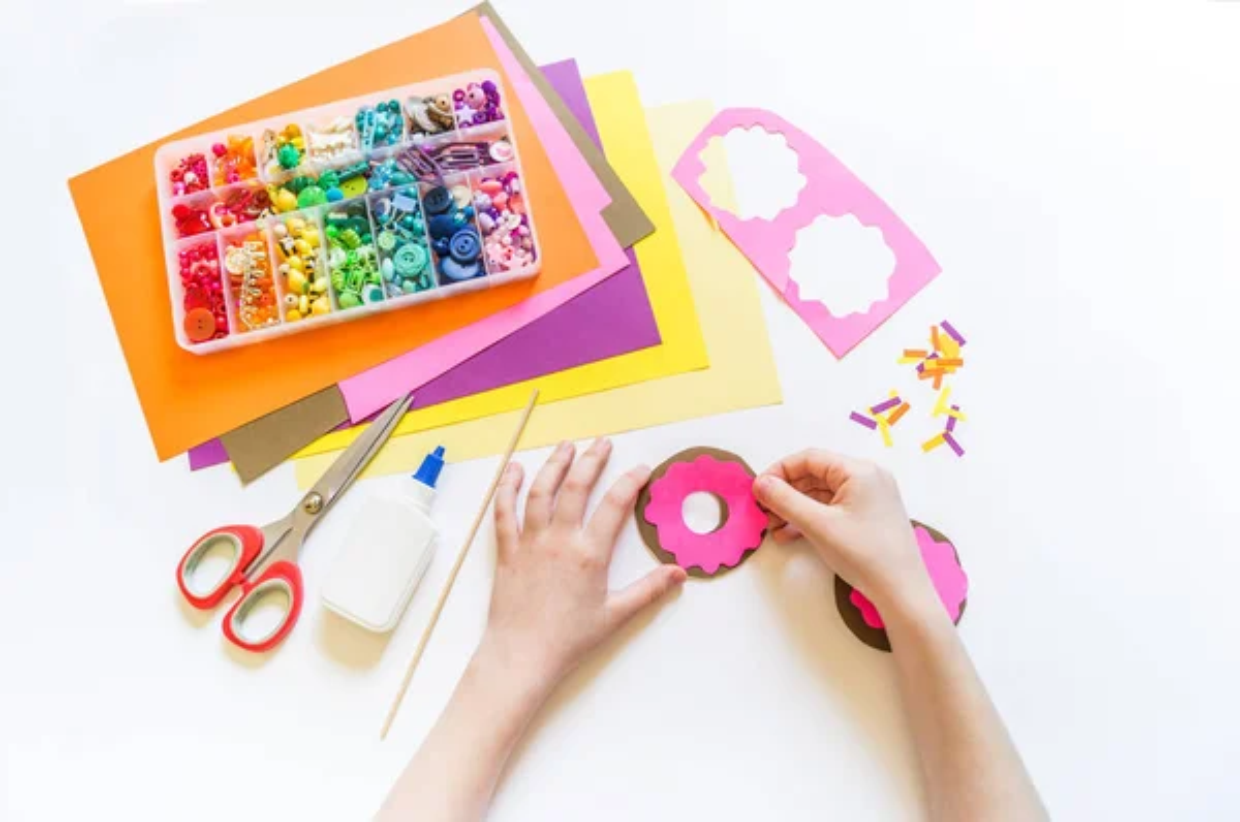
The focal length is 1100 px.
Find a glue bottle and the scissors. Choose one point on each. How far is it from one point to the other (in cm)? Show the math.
Glue bottle: at (387, 552), depth ≈ 69.6 cm
Scissors: at (275, 548), depth ≈ 70.9 cm
Offset across the image ≈ 7.4 cm
Depth offset = 70.9 - 69.6 = 1.3 cm
Total distance = √(offset across the image² + depth offset²) = √(7.4² + 1.3²) = 7.5 cm
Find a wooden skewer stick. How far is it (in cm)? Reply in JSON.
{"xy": [457, 566], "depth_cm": 70.8}
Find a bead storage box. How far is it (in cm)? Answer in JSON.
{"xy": [342, 211], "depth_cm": 75.8}
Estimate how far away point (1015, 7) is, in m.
0.821
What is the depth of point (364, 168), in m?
0.767
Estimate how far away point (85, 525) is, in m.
0.729
